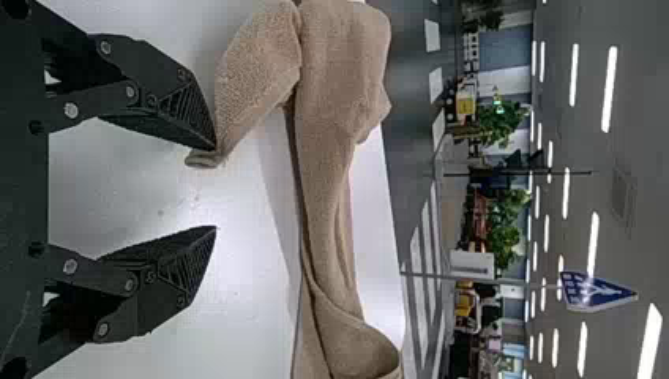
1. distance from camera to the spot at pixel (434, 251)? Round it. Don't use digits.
six hundred thirty-three centimetres
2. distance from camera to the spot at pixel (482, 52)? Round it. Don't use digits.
one thousand three hundred forty-three centimetres
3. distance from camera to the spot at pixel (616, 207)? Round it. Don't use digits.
four hundred eighty-eight centimetres
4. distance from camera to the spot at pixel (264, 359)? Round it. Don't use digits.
thirty-one centimetres
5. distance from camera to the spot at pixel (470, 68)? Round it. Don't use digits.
one thousand three hundred seventy-two centimetres
